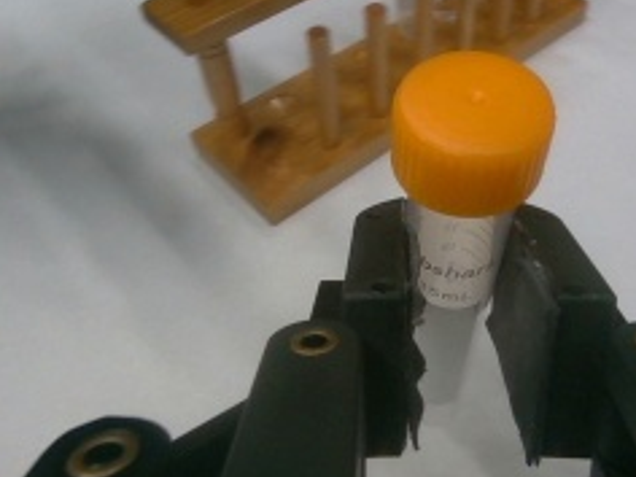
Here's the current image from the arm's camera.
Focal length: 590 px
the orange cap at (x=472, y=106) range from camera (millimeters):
60
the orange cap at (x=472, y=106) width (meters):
0.016
